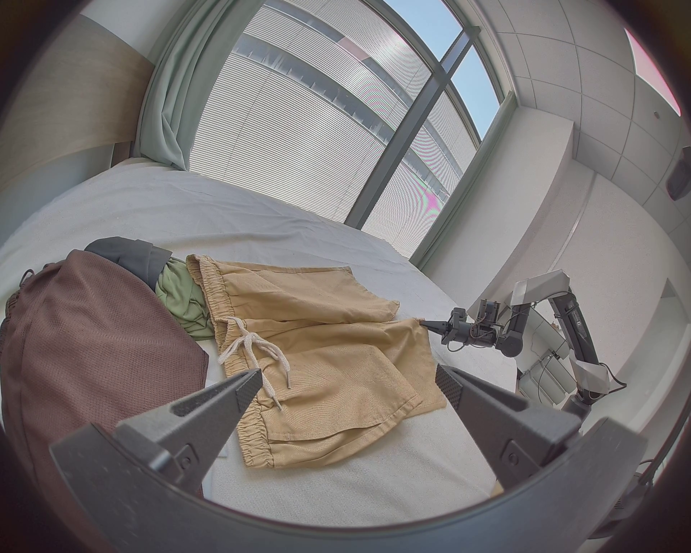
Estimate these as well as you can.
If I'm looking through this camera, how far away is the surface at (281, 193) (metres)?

Estimated at 1.159m.

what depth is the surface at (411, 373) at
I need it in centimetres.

It's about 36.1cm away.

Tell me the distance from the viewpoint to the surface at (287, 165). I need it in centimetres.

About 106.3cm from the camera.

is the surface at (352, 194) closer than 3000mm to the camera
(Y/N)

Y

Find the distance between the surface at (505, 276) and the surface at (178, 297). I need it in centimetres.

Approximately 288.1cm.

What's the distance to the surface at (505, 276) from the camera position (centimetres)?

193.6cm or so.

